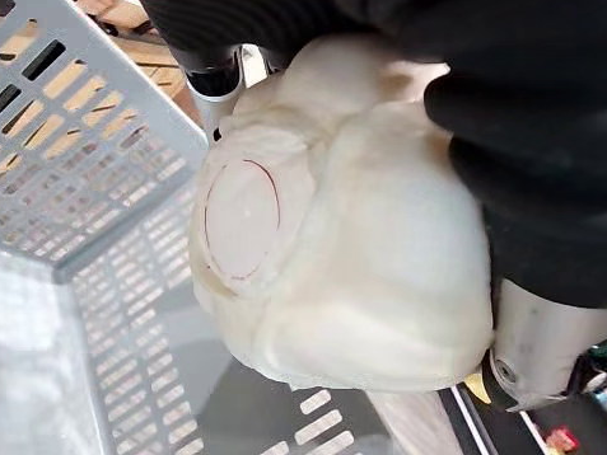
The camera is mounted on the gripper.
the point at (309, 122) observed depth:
3 in.
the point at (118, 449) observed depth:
11 in.
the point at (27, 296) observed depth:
12 in.
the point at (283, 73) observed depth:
3 in.
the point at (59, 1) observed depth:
9 in.
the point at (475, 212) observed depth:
3 in.
